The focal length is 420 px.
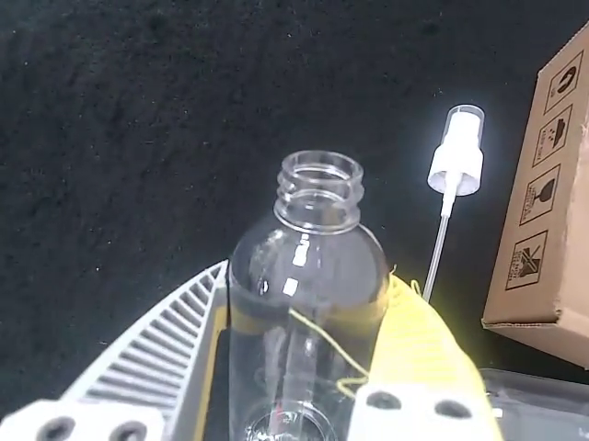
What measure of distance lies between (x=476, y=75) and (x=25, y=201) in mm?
241

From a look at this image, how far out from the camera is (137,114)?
0.703 feet

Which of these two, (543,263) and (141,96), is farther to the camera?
(141,96)

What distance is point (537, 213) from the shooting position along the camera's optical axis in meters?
0.178

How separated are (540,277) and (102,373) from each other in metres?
0.151

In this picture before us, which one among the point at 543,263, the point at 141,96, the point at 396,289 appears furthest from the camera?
the point at 141,96

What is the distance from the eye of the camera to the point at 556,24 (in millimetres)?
247

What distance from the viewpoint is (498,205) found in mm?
208

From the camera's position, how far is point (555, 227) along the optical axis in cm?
16.1

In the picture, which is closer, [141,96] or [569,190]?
[569,190]

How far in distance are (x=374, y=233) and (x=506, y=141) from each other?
0.295ft

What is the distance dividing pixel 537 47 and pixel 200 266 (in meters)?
0.225

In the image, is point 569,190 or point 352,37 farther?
point 352,37

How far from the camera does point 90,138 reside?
20.9cm

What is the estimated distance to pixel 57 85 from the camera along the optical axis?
0.713ft

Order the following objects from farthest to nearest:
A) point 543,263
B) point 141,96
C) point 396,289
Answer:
1. point 141,96
2. point 543,263
3. point 396,289

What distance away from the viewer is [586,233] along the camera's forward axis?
0.153 meters

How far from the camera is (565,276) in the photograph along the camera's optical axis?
146mm

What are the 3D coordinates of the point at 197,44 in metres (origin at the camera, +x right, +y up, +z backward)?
(-0.047, 0.093, -0.229)

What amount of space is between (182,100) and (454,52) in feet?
0.501

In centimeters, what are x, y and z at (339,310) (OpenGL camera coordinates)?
(1.3, -2.3, -10.0)

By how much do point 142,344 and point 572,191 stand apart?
16.1 centimetres

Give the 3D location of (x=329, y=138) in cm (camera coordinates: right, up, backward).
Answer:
(2.3, 3.9, -21.5)
